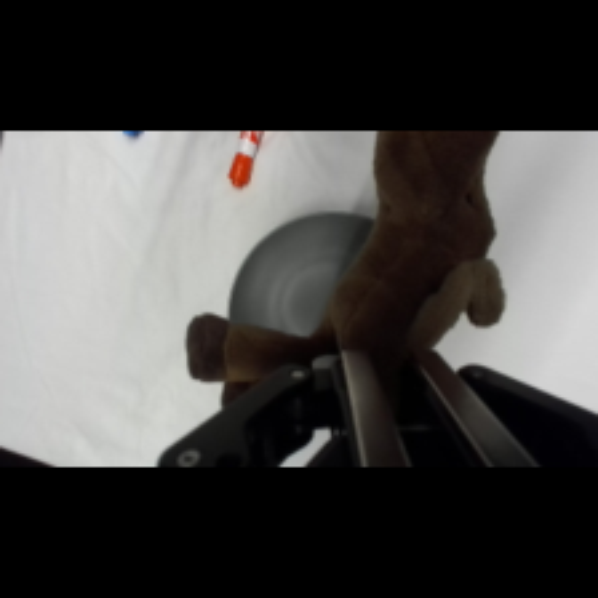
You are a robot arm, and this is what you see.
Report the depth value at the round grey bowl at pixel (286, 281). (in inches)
12.7 inches
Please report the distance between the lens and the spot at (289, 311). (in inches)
12.8 inches
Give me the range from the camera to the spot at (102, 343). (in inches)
13.3 inches
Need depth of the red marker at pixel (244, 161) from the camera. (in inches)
11.7 inches
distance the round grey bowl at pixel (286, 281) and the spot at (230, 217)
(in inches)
3.3 inches
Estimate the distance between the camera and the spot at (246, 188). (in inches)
12.4 inches
